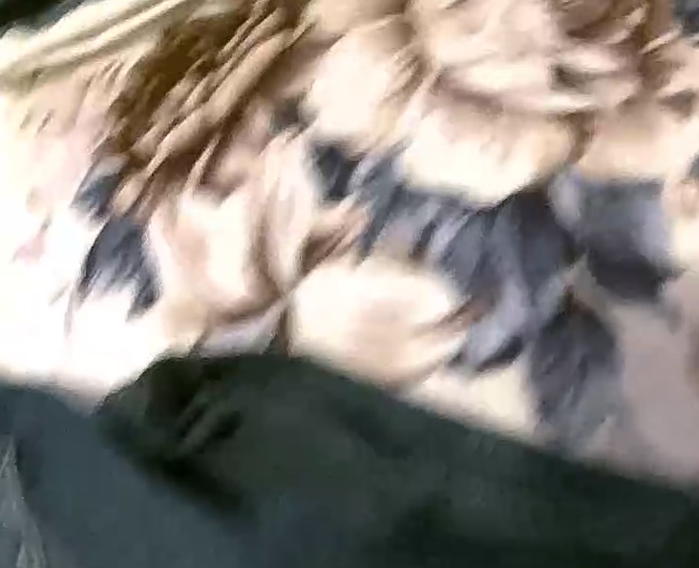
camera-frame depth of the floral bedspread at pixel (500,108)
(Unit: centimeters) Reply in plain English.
The floral bedspread at pixel (500,108) sits about 29.5 cm away.
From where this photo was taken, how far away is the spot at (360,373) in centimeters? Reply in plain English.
27.9 cm from the camera.
